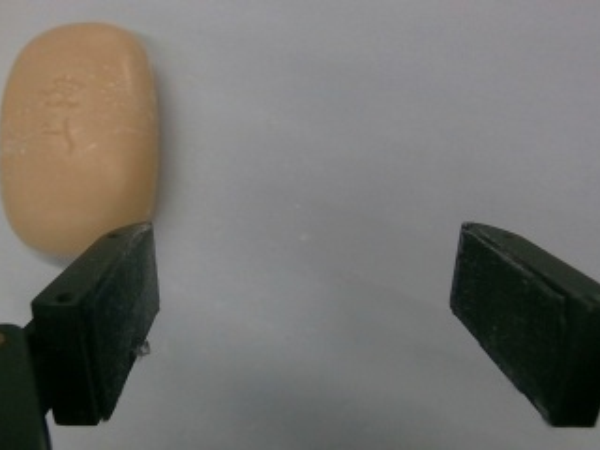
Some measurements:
Prompt: Looking at this photo, what's the depth of the soap bar? Not visible? Then just say "not visible".
Response: 13.4cm

Prompt: Find the distance between pixel (130, 40) and the camera.
Response: 14.9cm

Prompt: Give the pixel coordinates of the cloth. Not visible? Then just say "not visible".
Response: not visible

Prompt: what is distance between pixel (182, 330) and pixel (450, 29)
Response: 15.4cm

